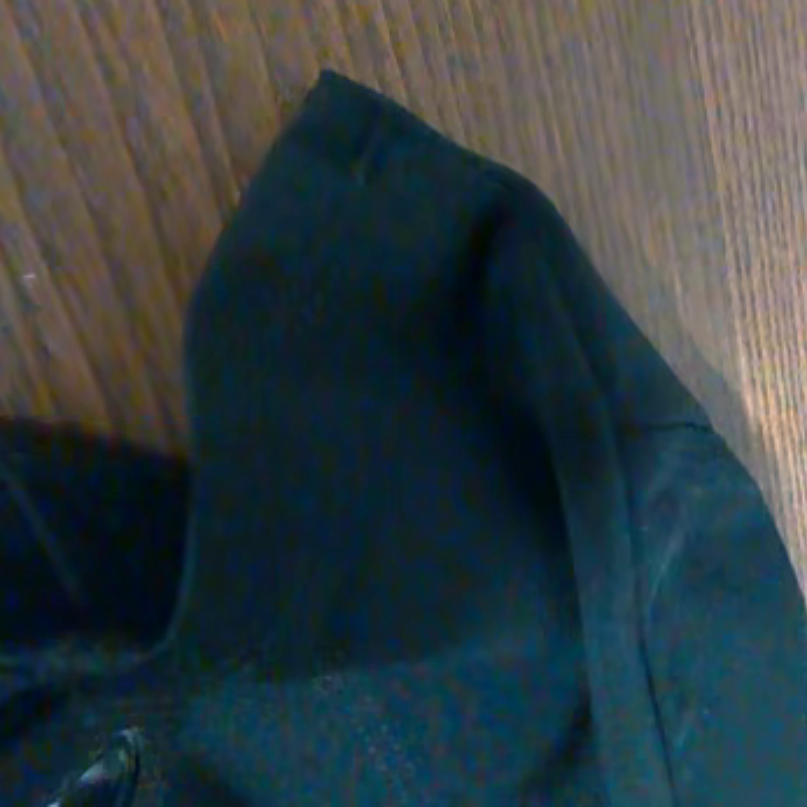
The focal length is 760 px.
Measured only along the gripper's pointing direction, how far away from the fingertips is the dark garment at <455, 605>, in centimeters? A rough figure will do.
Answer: Something like 2cm.
